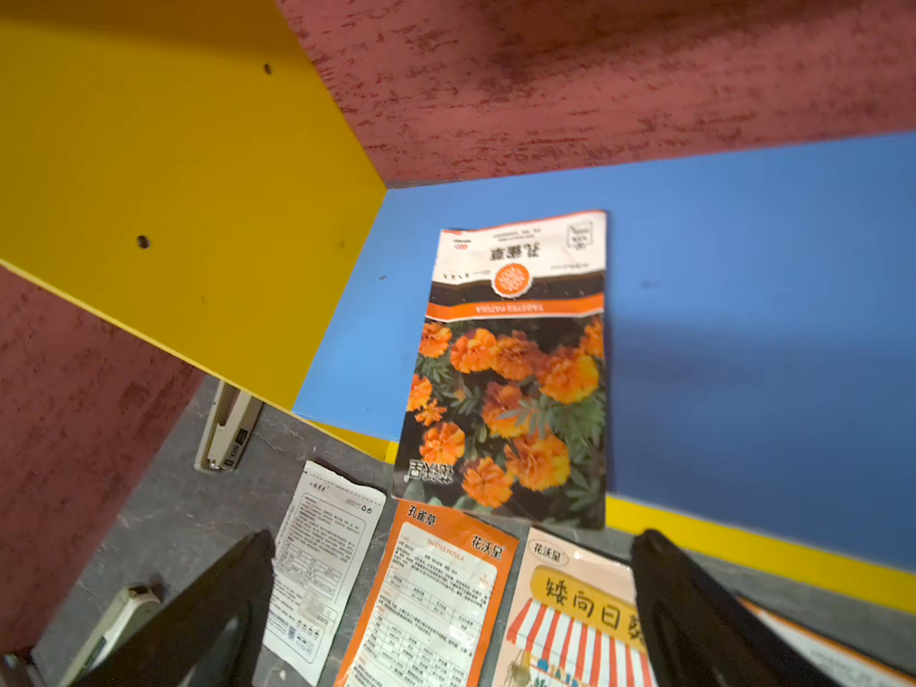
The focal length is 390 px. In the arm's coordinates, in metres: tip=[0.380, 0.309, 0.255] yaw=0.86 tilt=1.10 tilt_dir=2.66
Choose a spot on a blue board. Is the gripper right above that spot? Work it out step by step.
Blue board: at (796, 327)
Spot straight below the gripper: (580, 593)
Offset right in the image ~ 0.130 m
Offset up in the image ~ 0.091 m
Image right, in the arm's axes = (cos(yaw), sin(yaw)) = (cos(0.86), sin(0.86)) = (0.652, 0.758)
Image up, in the arm's axes = (-sin(yaw), cos(yaw)) = (-0.758, 0.652)
Move = offset right * image right + offset up * image up = 0.130 * (0.652, 0.758) + 0.091 * (-0.758, 0.652) = (0.016, 0.158) m
New position = tip + move = (0.380, 0.309) + (0.016, 0.158) = (0.396, 0.467) m
Length of the move = sqrt(0.016**2 + 0.158**2) = 0.159 m
Lined up (within 0.02 m)? 0.159 >= 0.02, so no
